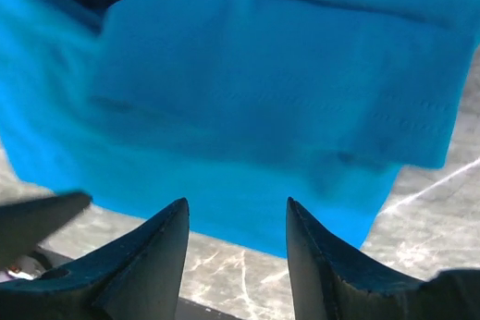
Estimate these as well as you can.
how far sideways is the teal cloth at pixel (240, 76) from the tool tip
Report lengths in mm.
Right by 2 mm.
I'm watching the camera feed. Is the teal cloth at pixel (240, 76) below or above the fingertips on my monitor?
Above.
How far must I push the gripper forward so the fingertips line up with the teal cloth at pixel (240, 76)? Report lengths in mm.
27 mm.
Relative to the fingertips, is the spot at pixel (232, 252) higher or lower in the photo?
Lower.
